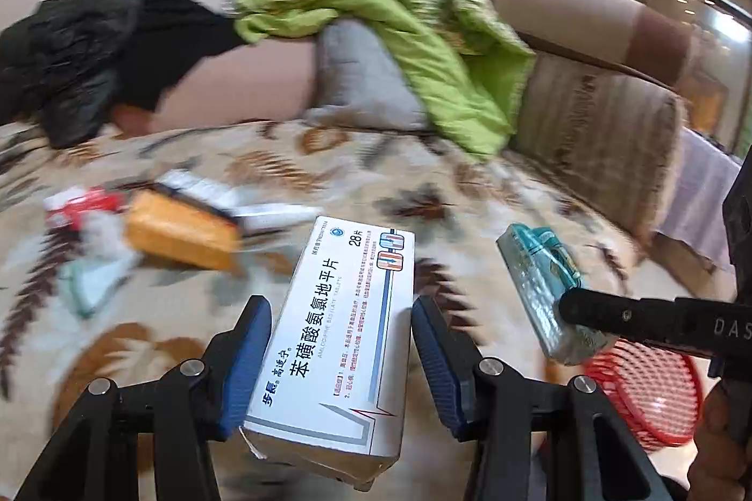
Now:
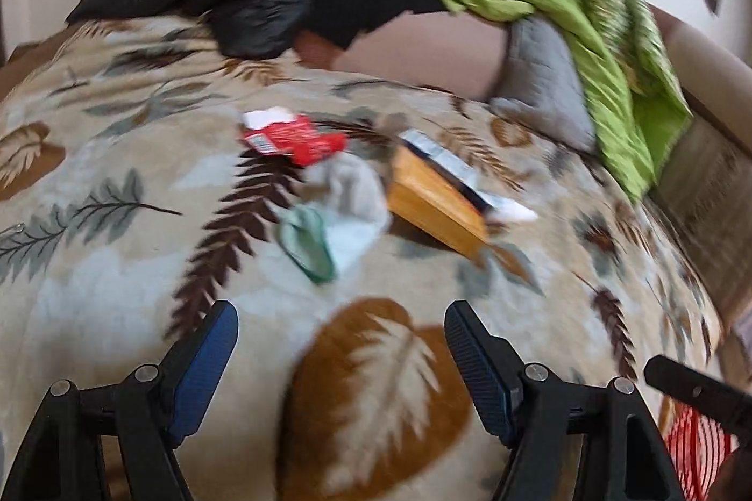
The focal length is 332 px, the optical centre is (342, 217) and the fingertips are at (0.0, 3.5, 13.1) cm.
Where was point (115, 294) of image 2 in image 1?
out of view
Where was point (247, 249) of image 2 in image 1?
[42, 305]
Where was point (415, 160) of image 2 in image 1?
[158, 199]
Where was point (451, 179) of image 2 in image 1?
[199, 205]
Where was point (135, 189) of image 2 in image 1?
out of view
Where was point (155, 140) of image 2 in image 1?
out of view
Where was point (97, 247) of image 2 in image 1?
out of view
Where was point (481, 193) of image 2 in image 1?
[239, 208]
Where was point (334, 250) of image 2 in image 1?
[87, 291]
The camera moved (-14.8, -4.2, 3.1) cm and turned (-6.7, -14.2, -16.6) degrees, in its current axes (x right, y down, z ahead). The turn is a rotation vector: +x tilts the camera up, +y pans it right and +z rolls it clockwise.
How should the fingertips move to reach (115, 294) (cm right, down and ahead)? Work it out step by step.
Match in image 1: out of view, so can't triangulate
Depth by eye ≈ 16.1 cm
Right of the camera ≈ -13.5 cm
Down from the camera ≈ 4.6 cm
From the fingertips = (right, down, depth) - fingertips = (-13.5, 4.6, 16.1) - (0.0, 3.5, 13.1) = (-13.5, 1.1, 3.0) cm
Would the fingertips close on that exact spot? no
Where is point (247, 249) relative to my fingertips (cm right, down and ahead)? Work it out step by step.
Match in image 1: (42, 305)
Lens distortion: too large to triangulate
Depth by eye ≈ 22.2 cm
Right of the camera ≈ -6.5 cm
Down from the camera ≈ 2.2 cm
From the fingertips = (right, down, depth) - fingertips = (-6.5, 2.2, 22.2) - (0.0, 3.5, 13.1) = (-6.5, -1.3, 9.1) cm
Would the fingertips close on that exact spot? no
